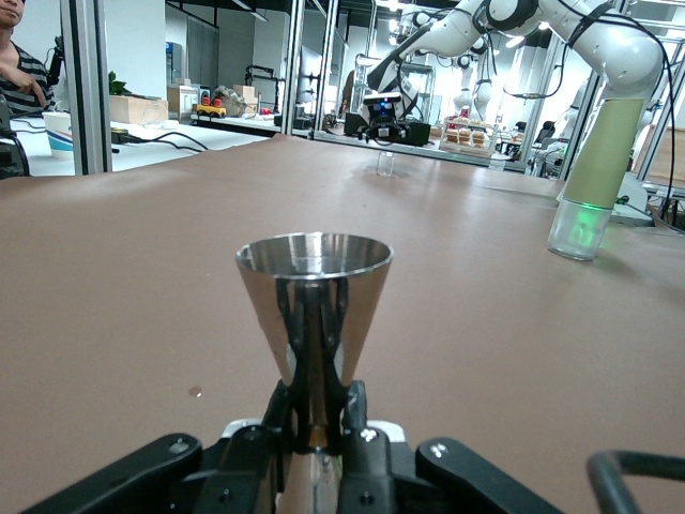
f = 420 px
Can you tell if the surface at (x=542, y=326) is more than 200 mm away from the camera? True or false?
True.

depth of the surface at (x=495, y=200)
I need it in millimetres.
1014

Looking at this photo, is the surface at (x=120, y=368) farther from the camera than the surface at (x=452, y=148)? True or false?
False.

As seen in the photo, which lies farther from the camera: the surface at (x=460, y=32) or the surface at (x=115, y=268)?
surface at (x=460, y=32)

The surface at (x=450, y=366) — depth (millimetres)?
312

